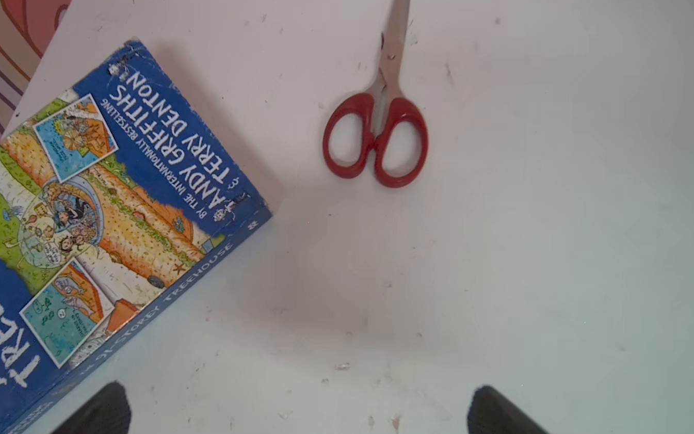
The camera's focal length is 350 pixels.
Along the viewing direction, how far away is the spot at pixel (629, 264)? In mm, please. Depth: 209 millimetres.
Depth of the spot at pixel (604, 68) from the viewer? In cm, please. That's 24.5 centimetres.
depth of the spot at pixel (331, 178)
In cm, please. 21.7 centimetres.
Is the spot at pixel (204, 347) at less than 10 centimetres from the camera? No
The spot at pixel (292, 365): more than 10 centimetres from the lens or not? Yes
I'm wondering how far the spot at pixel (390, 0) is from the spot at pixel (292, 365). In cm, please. Best guess: 24.2 centimetres.
